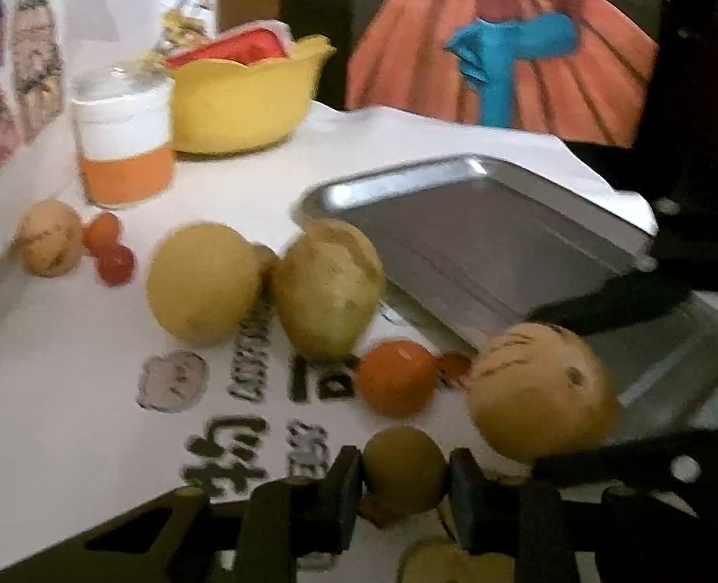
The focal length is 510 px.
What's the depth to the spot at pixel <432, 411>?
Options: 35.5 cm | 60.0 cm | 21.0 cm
21.0 cm
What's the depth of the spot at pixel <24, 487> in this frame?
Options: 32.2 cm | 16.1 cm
16.1 cm
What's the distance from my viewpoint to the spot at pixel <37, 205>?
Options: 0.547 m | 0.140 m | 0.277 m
0.277 m
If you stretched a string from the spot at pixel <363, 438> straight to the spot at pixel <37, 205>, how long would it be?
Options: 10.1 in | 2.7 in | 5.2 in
10.1 in
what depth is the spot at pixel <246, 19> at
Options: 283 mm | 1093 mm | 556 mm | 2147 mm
556 mm
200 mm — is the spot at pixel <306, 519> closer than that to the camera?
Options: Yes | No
Yes
